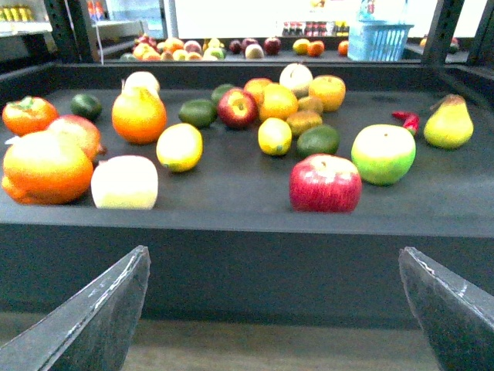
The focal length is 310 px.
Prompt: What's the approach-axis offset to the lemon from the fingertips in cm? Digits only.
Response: 41.1

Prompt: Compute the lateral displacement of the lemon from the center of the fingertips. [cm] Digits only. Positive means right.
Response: 3.8

